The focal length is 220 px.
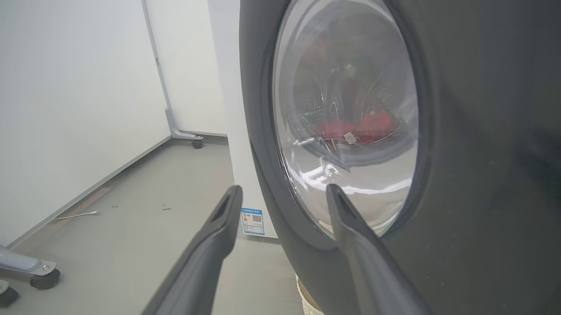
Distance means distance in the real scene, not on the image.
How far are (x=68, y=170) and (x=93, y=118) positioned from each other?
8.08 inches

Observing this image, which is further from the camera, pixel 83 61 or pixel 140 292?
pixel 83 61

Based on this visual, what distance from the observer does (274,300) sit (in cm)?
49.0

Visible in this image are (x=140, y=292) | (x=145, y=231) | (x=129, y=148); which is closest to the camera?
(x=140, y=292)

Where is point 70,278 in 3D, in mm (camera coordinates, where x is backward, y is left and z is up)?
(-542, 558, -331)

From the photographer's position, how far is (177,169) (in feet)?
3.27

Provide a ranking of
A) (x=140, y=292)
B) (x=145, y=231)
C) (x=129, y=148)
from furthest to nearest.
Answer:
(x=129, y=148)
(x=145, y=231)
(x=140, y=292)

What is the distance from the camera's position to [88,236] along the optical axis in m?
0.67

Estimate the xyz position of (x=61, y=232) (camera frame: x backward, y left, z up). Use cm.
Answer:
(-69.3, 74.2, -26.3)

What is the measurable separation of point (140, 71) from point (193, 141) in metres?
0.41

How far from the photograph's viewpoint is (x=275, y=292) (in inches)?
19.90

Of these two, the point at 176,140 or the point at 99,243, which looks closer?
the point at 99,243

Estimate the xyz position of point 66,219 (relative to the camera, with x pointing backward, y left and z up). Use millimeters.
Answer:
(-746, 775, -237)

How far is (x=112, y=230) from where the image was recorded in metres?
0.69

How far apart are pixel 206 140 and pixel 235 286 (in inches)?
32.99

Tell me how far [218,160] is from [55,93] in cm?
62.1

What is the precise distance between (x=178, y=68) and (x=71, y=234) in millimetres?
776

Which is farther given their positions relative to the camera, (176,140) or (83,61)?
(176,140)

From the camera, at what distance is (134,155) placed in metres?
0.98

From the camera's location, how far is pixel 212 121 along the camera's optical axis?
3.630ft

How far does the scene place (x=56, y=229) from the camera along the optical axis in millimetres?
707

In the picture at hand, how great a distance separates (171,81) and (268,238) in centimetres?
88.7

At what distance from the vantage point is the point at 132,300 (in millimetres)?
490
